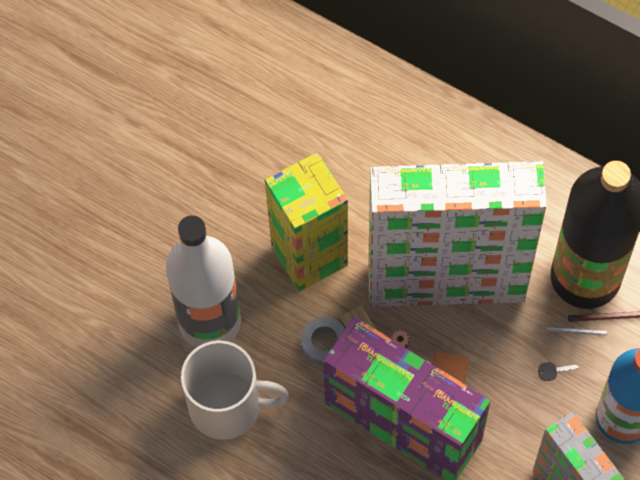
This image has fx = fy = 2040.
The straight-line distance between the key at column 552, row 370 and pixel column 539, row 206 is thirty-one centimetres.
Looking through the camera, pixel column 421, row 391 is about two hundred twenty-eight centimetres away.
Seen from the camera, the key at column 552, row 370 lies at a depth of two hundred forty-six centimetres.
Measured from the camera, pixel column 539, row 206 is two hundred twenty-one centimetres away.
